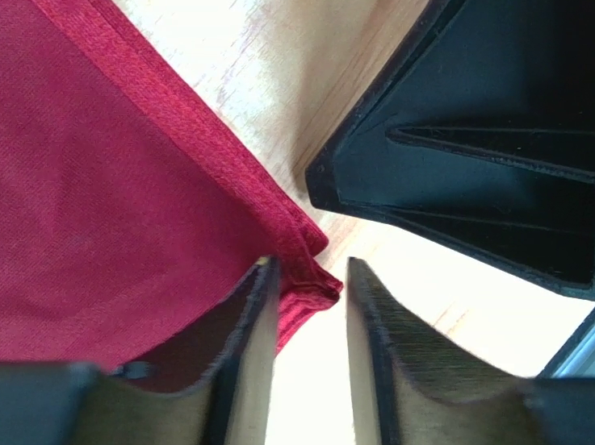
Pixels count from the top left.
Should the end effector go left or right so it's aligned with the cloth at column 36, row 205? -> left
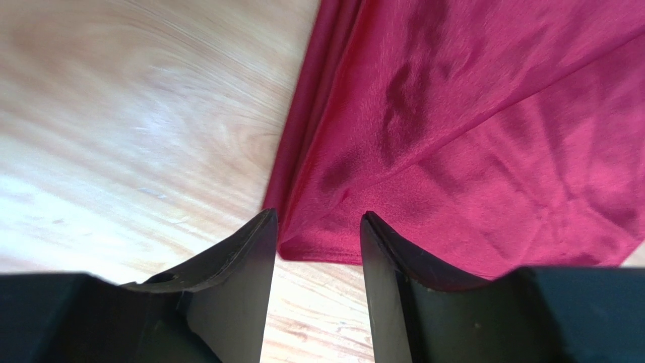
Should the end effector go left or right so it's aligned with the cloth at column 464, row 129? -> right
